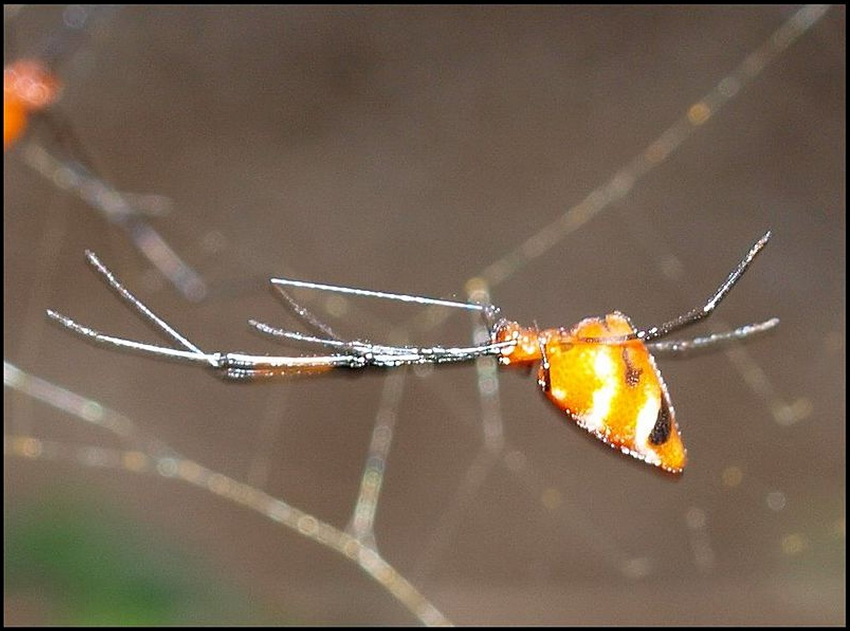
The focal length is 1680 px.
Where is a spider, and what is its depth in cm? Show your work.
Pixel: (567, 358)
Endpoints: (47, 312), (771, 327)
Size in the image = sqrt((771 - 47)^2 + (327 - 312)^2) = 724 px
True size ≈ 2.2 cm
Depth = focal length * true size / size in the image = 1680 * 2.2 / 724 = 5.1 cm
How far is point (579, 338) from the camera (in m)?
0.052
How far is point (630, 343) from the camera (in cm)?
5.1
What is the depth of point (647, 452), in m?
0.052
